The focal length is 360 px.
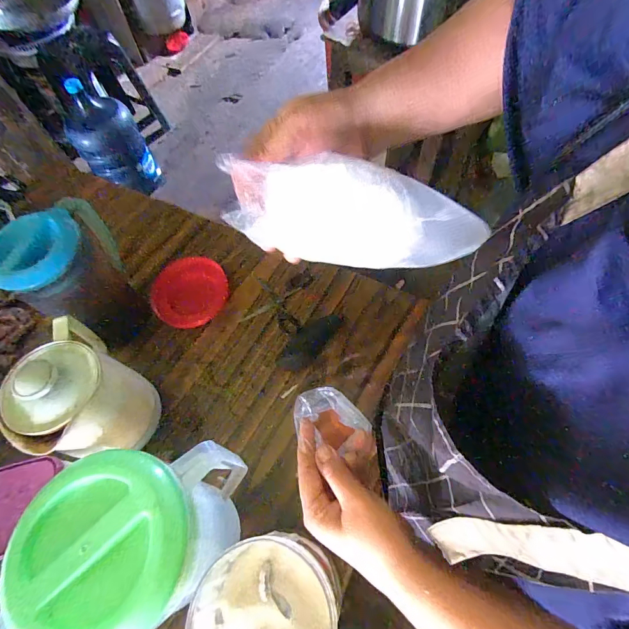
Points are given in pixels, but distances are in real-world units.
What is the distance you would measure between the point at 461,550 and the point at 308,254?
0.234m

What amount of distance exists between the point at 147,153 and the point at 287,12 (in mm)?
1193

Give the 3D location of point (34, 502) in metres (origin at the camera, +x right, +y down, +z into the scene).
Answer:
(-0.245, 0.165, 0.319)

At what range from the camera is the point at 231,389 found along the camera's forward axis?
627 millimetres

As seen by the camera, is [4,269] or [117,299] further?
[117,299]

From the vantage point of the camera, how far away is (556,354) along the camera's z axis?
18.0cm

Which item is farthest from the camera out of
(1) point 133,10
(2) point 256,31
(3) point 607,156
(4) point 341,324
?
(2) point 256,31

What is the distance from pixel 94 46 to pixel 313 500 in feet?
7.509

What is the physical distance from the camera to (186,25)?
7.230 ft

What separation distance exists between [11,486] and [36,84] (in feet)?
6.793

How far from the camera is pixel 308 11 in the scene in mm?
2109

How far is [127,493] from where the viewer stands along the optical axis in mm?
315

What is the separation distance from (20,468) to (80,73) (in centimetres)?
202.3

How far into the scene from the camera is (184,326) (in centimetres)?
66.2

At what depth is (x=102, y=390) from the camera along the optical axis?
1.438 ft

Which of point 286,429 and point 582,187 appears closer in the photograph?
point 582,187

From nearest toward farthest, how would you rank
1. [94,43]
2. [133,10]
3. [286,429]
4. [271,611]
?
[271,611]
[286,429]
[94,43]
[133,10]

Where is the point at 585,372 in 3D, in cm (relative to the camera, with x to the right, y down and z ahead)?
(12.4, 2.7, 16.7)

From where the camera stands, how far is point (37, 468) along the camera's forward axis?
1.452 feet

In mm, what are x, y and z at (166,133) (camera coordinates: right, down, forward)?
(-761, -932, 1871)

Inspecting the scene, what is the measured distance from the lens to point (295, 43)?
2174 mm

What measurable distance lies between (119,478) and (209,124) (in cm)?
236.8
